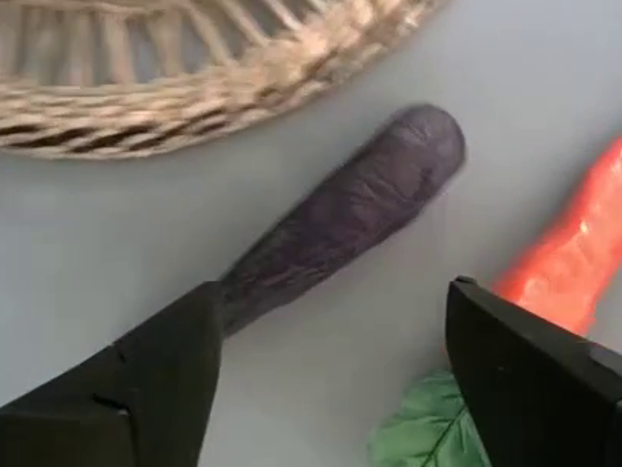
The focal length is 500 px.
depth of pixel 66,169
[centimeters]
Around 20.4 cm.
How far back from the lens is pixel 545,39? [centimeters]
Around 21.1 cm.
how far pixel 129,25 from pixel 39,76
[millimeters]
Around 43 mm.
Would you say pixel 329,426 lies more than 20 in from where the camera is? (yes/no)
No.
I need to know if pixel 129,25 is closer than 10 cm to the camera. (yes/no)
No.
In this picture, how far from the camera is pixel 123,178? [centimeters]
Around 20.5 cm.
